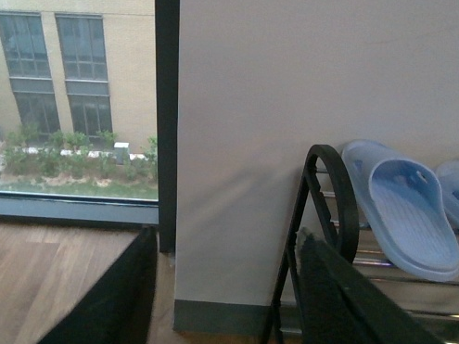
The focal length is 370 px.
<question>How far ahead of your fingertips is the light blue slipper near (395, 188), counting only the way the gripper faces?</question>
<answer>about 30.2 centimetres</answer>
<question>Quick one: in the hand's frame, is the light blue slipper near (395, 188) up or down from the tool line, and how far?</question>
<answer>19.2 centimetres down</answer>
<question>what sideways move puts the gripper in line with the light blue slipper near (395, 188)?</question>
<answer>24.5 centimetres to the right</answer>
